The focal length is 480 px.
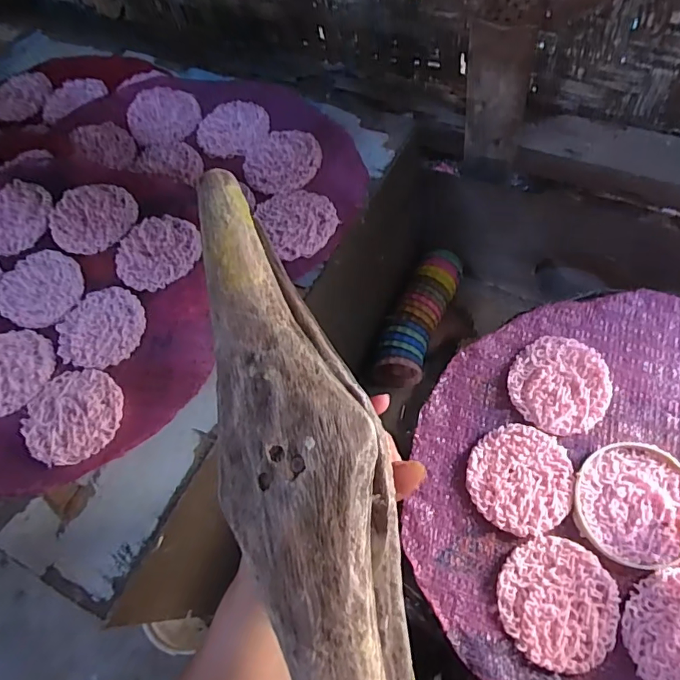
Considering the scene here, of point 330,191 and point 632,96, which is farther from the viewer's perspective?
point 632,96

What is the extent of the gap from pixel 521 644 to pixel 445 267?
45.8 cm

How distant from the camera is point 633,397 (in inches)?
14.62

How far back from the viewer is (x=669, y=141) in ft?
1.806

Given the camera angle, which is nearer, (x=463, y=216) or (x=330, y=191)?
(x=330, y=191)

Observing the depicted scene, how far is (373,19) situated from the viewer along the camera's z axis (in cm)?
67.0

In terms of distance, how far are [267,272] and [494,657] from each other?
0.934ft

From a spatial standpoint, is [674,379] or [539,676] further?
[674,379]

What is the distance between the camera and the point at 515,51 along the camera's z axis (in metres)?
0.463

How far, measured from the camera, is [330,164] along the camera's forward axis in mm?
501

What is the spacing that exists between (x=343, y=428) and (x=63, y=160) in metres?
0.498

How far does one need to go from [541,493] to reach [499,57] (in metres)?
0.408

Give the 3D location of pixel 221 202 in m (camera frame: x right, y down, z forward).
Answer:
(-0.056, -0.066, 0.249)

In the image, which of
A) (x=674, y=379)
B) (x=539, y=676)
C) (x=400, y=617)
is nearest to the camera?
(x=400, y=617)

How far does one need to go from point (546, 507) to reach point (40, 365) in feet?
1.426

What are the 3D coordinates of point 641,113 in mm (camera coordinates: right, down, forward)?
(372, -275, 581)

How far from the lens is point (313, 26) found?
73.1 cm

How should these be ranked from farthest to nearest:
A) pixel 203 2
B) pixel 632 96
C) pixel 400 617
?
pixel 203 2 > pixel 632 96 > pixel 400 617

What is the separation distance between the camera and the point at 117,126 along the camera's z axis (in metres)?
0.570

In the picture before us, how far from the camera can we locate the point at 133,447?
39.6 cm

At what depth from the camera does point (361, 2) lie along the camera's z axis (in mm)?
661

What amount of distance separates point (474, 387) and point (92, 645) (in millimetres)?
1356

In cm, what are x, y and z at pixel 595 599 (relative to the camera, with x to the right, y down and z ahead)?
(17.5, 17.7, 30.5)
